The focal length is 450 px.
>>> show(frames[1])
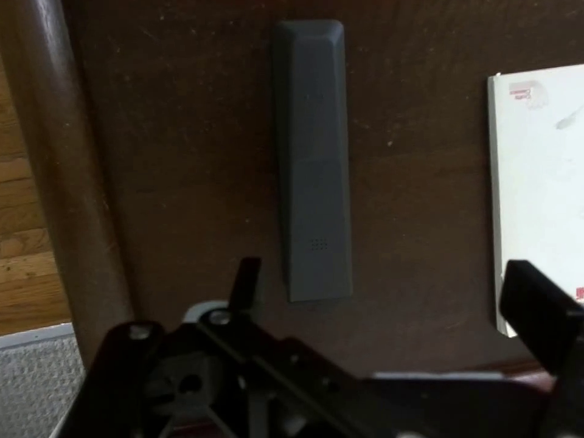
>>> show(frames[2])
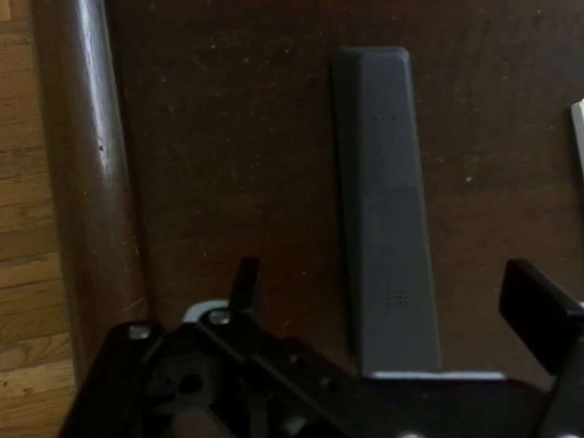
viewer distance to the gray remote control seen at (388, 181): 23.5 centimetres.
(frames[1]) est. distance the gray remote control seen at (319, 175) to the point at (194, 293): 12.0 centimetres.
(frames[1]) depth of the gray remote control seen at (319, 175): 28.3 centimetres.
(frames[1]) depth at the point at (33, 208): 93.3 centimetres.
